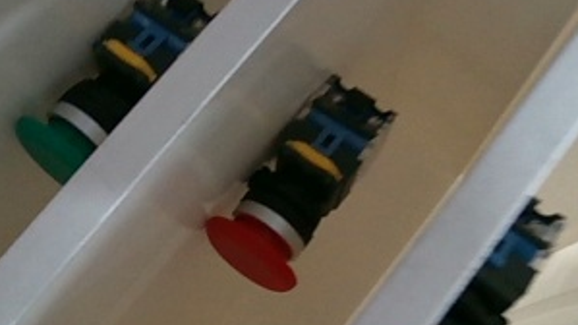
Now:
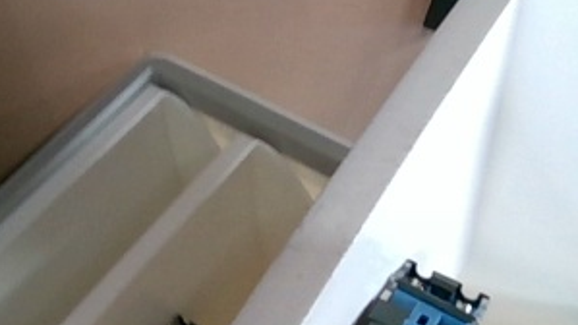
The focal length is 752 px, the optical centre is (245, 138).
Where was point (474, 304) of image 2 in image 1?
moved
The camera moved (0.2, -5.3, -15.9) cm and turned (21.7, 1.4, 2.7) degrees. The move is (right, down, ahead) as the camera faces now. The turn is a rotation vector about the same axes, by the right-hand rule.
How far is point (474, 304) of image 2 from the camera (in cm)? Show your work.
Match in image 1: it moved, so can't triangulate
Depth by eye ≈ 21.8 cm
